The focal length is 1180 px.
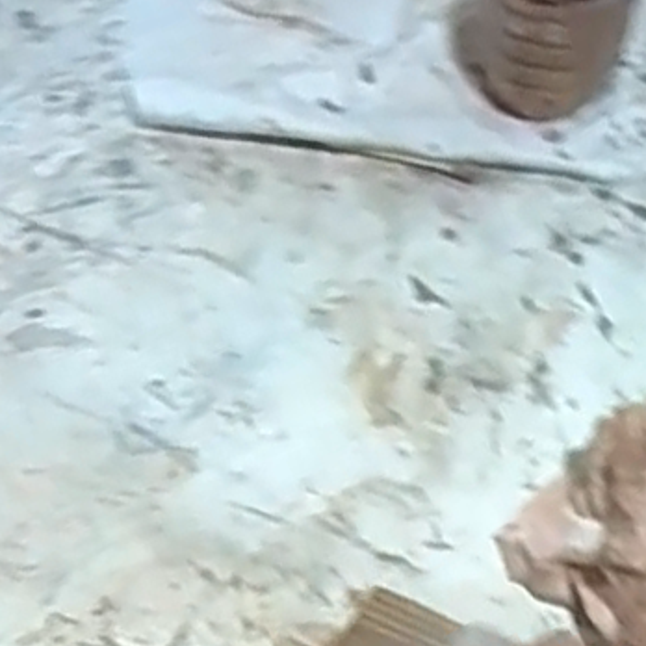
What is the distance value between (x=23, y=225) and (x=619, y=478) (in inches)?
10.99

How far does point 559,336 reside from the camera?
495mm

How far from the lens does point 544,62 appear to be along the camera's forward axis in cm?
50.6

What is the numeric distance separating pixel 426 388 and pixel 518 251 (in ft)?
0.262

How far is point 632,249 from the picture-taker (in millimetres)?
516

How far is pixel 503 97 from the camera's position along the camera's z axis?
0.554 metres

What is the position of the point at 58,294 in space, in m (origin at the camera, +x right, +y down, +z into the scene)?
(-0.110, -0.012, 0.507)

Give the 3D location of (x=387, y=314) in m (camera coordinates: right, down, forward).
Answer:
(0.027, -0.004, 0.501)

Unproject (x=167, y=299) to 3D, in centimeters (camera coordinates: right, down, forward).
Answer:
(-6.5, -0.9, 50.7)

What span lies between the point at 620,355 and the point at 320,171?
0.158 meters

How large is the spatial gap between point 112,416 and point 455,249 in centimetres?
16.3

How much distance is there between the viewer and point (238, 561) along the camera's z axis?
0.446 meters

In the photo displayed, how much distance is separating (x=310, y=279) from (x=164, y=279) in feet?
0.205

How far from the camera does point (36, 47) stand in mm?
580

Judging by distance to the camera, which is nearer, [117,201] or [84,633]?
[84,633]

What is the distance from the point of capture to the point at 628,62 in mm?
560

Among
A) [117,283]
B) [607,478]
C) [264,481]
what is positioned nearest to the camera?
[607,478]

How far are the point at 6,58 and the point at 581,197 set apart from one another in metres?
0.275

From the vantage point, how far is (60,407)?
1.572 ft

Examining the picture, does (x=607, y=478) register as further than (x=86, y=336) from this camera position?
No

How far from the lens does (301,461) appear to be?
1.531 feet

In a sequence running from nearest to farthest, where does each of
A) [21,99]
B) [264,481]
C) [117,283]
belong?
[264,481] < [117,283] < [21,99]
